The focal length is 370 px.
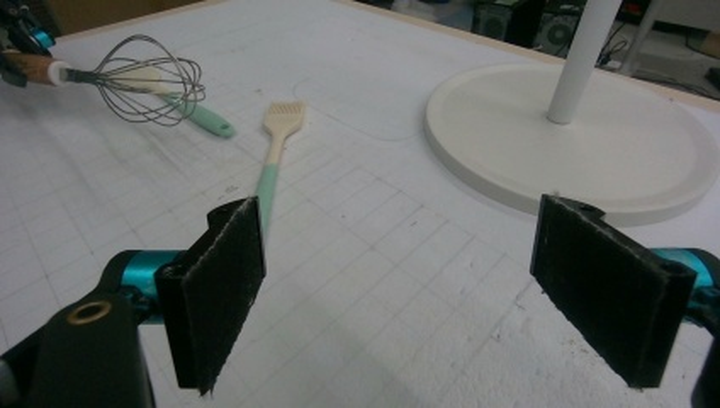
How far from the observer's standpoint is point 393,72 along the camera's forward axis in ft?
1.261

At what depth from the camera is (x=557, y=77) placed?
0.338m

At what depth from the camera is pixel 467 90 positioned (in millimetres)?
327

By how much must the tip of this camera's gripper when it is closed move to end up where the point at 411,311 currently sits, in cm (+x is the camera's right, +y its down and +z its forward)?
(1.7, 4.8, 7.3)

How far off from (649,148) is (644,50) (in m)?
2.224

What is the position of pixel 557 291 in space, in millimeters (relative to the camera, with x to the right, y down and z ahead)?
(50, 22, 92)

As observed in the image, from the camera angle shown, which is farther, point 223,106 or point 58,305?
point 223,106

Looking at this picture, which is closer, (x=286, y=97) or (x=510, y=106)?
(x=510, y=106)

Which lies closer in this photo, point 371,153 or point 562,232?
point 562,232

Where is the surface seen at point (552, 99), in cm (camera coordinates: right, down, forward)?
(14.8, -7.9, 28.2)

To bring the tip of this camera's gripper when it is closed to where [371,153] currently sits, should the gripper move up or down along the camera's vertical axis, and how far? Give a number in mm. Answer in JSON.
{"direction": "up", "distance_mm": 44}

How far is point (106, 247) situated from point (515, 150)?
0.901 ft

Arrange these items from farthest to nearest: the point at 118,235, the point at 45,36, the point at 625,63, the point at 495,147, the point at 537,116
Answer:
the point at 625,63 → the point at 45,36 → the point at 537,116 → the point at 495,147 → the point at 118,235

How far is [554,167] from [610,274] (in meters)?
0.194

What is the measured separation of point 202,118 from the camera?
0.318 m

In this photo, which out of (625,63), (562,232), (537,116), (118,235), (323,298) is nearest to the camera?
(562,232)

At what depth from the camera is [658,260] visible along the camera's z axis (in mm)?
65

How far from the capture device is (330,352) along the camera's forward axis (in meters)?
0.172

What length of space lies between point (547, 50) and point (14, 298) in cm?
176.7

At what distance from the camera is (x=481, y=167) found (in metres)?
0.250

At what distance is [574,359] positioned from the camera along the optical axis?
0.544 ft

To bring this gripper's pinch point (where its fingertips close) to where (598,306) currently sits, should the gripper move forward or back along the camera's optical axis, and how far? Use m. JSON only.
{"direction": "back", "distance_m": 0.034}

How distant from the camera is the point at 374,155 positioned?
280mm

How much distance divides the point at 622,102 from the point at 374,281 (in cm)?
26.4

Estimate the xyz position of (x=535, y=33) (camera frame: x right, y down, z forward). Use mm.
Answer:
(736, -712, 1540)

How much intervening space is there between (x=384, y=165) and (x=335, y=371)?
0.492 ft

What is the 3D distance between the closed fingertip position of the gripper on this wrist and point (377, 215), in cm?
12.3
